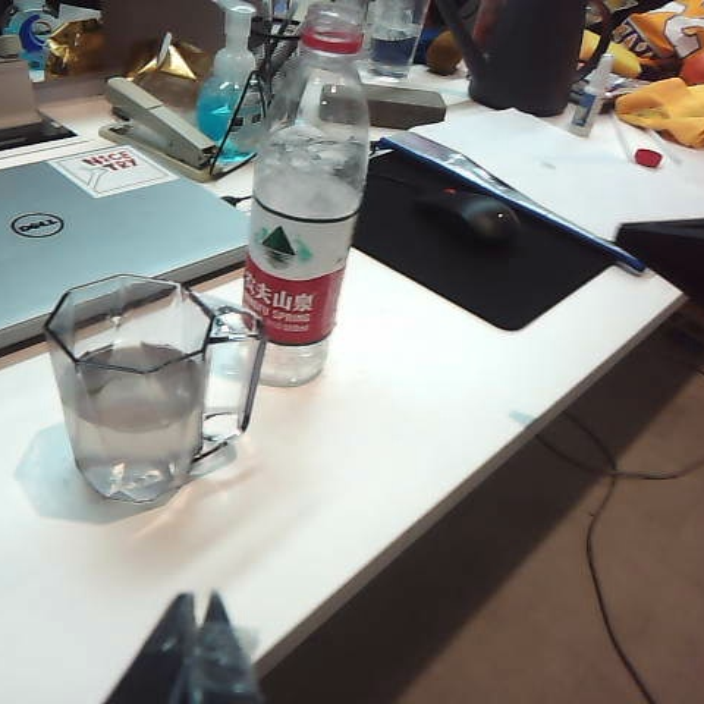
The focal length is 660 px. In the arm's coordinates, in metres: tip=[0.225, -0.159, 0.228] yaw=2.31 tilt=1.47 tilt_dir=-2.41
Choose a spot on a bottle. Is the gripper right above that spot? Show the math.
Bottle: at (305, 209)
Going straight down, the gripper lands: below the picture
Offset right in the picture ≈ 0.033 m
Offset up in the picture ≈ 0.293 m
Picture right, in the arm's axes = (cos(yaw), sin(yaw)) = (cos(2.31), sin(2.31)) = (-0.674, 0.739)
Picture up, in the arm's axes = (-sin(yaw), cos(yaw)) = (-0.739, -0.674)
Move = offset right * picture right + offset up * picture up = 0.033 * (-0.674, 0.739) + 0.293 * (-0.739, -0.674) = (-0.239, -0.173) m
New position = tip + move = (0.225, -0.159) + (-0.239, -0.173) = (-0.014, -0.332) m
Distance to move = sqrt((-0.239)^2 + (-0.173)^2) = 0.295 m
Lined up (within 0.02 m)? 0.295 >= 0.02, so no
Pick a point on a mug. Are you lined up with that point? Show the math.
Mug: at (143, 386)
Going straight down, the gripper lands: below the picture
Offset right in the picture ≈ -0.042 m
Offset up in the picture ≈ 0.181 m
Picture right, in the arm's axes = (cos(yaw), sin(yaw)) = (cos(2.31), sin(2.31)) = (-0.674, 0.739)
Picture up, in the arm's axes = (-sin(yaw), cos(yaw)) = (-0.739, -0.674)
Move = offset right * picture right + offset up * picture up = -0.042 * (-0.674, 0.739) + 0.181 * (-0.739, -0.674) = (-0.105, -0.153) m
New position = tip + move = (0.225, -0.159) + (-0.105, -0.153) = (0.120, -0.312) m
Distance to move = sqrt((-0.105)^2 + (-0.153)^2) = 0.186 m
Lined up (within 0.02 m)? 0.186 >= 0.02, so no
